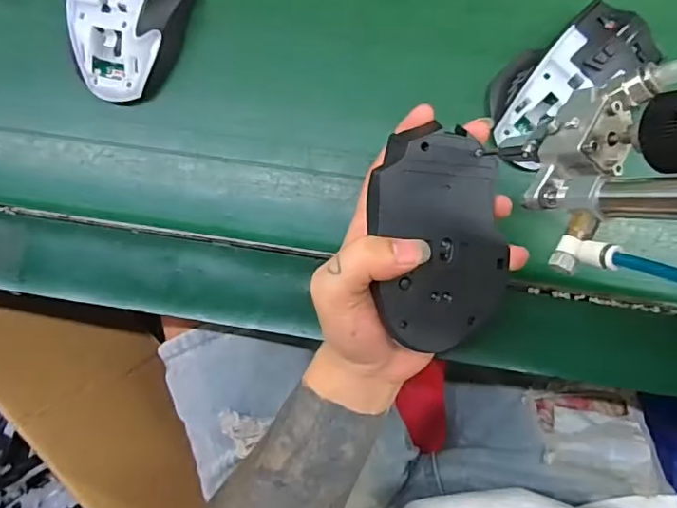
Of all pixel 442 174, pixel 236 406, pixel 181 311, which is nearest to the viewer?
pixel 442 174

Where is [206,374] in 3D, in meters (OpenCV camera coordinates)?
(-0.103, 0.094, 0.427)

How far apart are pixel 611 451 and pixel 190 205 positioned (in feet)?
1.263

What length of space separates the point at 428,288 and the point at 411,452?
0.961 ft

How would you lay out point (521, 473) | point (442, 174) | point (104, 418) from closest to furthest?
1. point (442, 174)
2. point (521, 473)
3. point (104, 418)

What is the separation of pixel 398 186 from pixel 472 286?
0.068m

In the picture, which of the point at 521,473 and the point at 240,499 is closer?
the point at 240,499

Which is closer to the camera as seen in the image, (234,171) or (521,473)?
(234,171)

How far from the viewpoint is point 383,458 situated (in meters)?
0.464

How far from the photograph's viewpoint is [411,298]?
10.76 inches

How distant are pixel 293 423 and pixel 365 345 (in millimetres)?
75

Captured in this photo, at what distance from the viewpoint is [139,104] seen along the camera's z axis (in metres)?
0.364

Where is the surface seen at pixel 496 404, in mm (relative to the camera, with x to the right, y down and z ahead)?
(148, 140, 501)

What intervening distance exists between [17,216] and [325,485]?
273mm

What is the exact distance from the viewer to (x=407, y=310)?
273mm

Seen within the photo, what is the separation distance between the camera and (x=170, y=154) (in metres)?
0.362

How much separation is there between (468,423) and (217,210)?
333mm

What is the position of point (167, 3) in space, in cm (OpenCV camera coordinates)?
(-11.1, -16.3, 34.4)

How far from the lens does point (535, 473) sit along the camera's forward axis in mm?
461

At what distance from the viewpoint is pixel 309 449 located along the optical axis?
31.5 cm

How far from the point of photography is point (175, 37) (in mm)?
354

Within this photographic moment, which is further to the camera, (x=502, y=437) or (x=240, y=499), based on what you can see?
(x=502, y=437)

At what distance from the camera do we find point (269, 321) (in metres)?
0.347
